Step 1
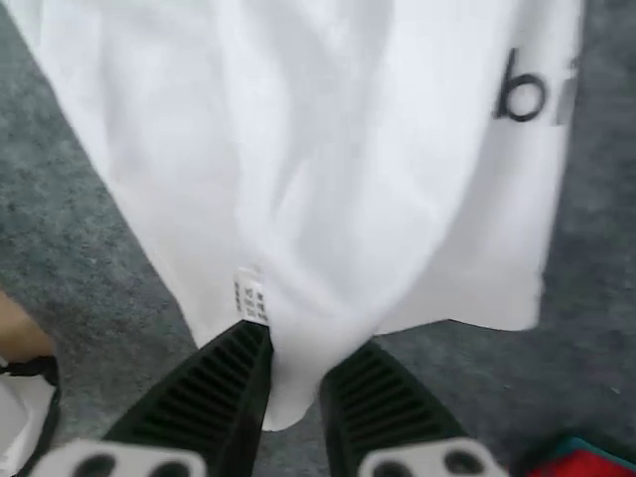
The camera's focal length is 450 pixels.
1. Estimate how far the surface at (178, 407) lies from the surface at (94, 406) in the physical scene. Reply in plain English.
The estimated distance from the surface at (178, 407) to the surface at (94, 406) is 14.1 cm.
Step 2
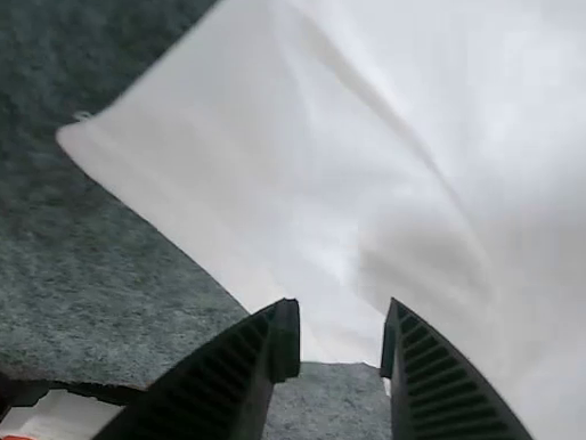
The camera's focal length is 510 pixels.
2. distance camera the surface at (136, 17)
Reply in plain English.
The camera is separated from the surface at (136, 17) by 11.2 cm.
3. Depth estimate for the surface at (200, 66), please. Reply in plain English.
Judging by eye, the surface at (200, 66) is 12.0 cm from the camera.
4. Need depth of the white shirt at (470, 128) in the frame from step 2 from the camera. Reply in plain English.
The camera is separated from the white shirt at (470, 128) in the frame from step 2 by 12.1 cm.
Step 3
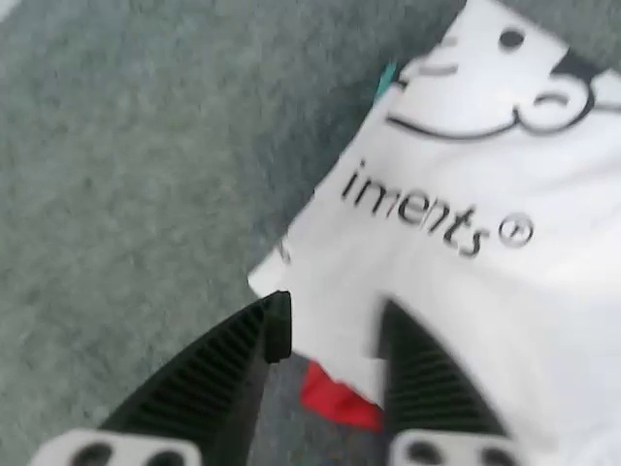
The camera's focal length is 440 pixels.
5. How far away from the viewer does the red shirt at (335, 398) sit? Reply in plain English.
In this image, the depth of the red shirt at (335, 398) is roughly 21.7 cm.
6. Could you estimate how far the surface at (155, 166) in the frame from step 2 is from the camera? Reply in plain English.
The surface at (155, 166) in the frame from step 2 has a depth from the camera of 14.3 cm.
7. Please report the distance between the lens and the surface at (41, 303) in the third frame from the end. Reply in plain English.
The depth of the surface at (41, 303) in the third frame from the end is 17.8 cm.
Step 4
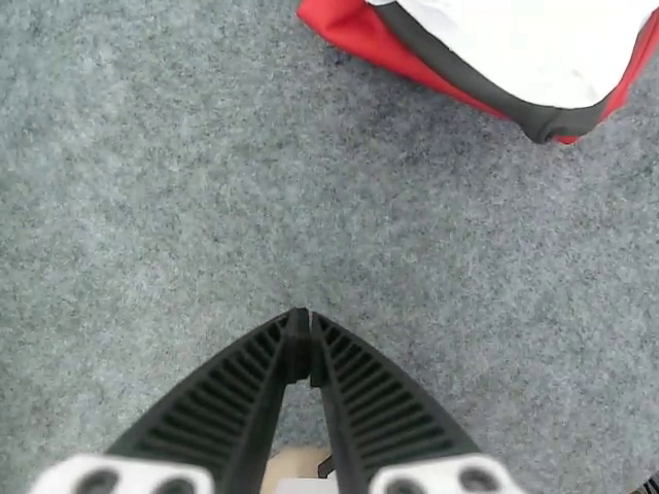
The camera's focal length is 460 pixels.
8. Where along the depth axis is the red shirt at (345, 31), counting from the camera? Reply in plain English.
The distance from the camera to the red shirt at (345, 31) is 20.9 cm.
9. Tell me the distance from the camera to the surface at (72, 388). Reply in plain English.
The surface at (72, 388) lies at roughly 23.6 cm from the camera.
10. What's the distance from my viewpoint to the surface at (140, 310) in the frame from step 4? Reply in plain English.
The distance between the lens and the surface at (140, 310) in the frame from step 4 is 23.3 cm.
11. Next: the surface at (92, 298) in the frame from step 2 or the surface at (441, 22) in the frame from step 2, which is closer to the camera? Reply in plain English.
Out of the surface at (92, 298) in the frame from step 2 and the surface at (441, 22) in the frame from step 2, closest to the camera is the surface at (441, 22) in the frame from step 2.
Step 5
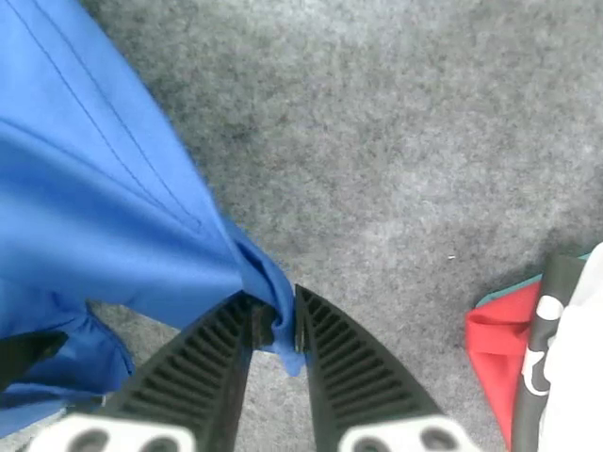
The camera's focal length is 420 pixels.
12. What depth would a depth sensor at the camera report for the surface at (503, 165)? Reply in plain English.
Along the camera's viewing axis, the surface at (503, 165) is 17.8 cm out.
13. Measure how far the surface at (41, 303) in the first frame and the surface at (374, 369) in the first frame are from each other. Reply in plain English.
Measured point to point, the surface at (41, 303) in the first frame and the surface at (374, 369) in the first frame are 14.5 cm apart.
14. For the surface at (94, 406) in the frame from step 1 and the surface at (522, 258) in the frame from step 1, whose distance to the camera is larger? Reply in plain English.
From the camera's viewpoint, the farther of the surface at (94, 406) in the frame from step 1 and the surface at (522, 258) in the frame from step 1 is the surface at (94, 406) in the frame from step 1.
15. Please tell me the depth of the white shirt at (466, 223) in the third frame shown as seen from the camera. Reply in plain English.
Seen from the camera, the white shirt at (466, 223) in the third frame shown lies at a depth of 19.1 cm.
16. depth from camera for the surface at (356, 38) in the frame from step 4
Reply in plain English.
The range from the camera to the surface at (356, 38) in the frame from step 4 is 20.9 cm.
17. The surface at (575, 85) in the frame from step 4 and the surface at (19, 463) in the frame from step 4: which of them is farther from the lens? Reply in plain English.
Comparing the surface at (19, 463) in the frame from step 4 and the surface at (575, 85) in the frame from step 4, the more distant object is the surface at (19, 463) in the frame from step 4.
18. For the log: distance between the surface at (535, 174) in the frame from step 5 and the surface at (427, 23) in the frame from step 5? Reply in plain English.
The surface at (535, 174) in the frame from step 5 and the surface at (427, 23) in the frame from step 5 sit about 7.7 cm from each other.
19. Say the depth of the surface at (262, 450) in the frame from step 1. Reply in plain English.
The camera's distance to the surface at (262, 450) in the frame from step 1 comes out to 19.8 cm.
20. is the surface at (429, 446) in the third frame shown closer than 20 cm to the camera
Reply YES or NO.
YES
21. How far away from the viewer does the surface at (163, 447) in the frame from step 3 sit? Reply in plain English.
Looking through the camera, the surface at (163, 447) in the frame from step 3 is about 7.6 cm away.
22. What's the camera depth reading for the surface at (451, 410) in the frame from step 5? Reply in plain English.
The scene depth at the surface at (451, 410) in the frame from step 5 is 21.8 cm.
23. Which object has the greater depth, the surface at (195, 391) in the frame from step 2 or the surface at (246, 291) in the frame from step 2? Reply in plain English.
Of the surface at (195, 391) in the frame from step 2 and the surface at (246, 291) in the frame from step 2, the more remote from the camera is the surface at (246, 291) in the frame from step 2.
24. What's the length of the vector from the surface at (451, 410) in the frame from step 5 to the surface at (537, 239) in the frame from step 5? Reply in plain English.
From the surface at (451, 410) in the frame from step 5 to the surface at (537, 239) in the frame from step 5 it is 9.7 cm.
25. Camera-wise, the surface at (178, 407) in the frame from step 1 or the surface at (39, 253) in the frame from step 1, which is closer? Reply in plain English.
Looking at the surface at (178, 407) in the frame from step 1 and the surface at (39, 253) in the frame from step 1, the camera sits closer to the surface at (178, 407) in the frame from step 1.
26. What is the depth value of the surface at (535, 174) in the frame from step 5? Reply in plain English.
The surface at (535, 174) in the frame from step 5 sits 18.0 cm from the camera.
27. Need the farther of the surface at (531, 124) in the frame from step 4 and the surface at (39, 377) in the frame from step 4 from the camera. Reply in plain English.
From the camera's viewpoint, the farther of the surface at (531, 124) in the frame from step 4 and the surface at (39, 377) in the frame from step 4 is the surface at (39, 377) in the frame from step 4.
